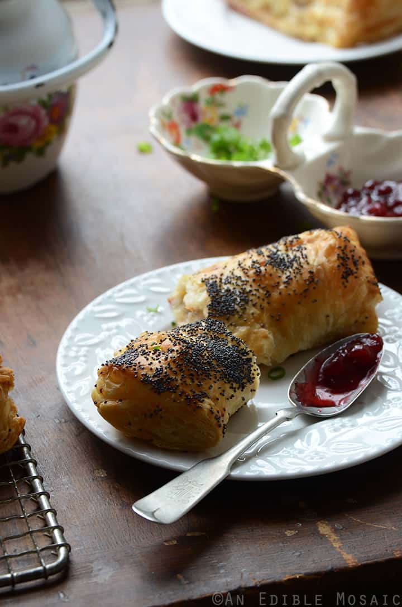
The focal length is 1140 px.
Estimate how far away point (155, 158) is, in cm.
68.1
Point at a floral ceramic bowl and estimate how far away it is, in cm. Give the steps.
Pixel: (239, 114)
Endpoints: (151, 132), (324, 127)
Apparent size = √((324 − 151)² + (132 − 127)²) = 173 px
Physical size ≈ 10.0 cm
Distance = focal length × physical size / apparent size = 1140 × 10.0 / 173 = 65.9 cm
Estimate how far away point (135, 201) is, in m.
0.641
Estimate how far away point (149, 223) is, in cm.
62.0
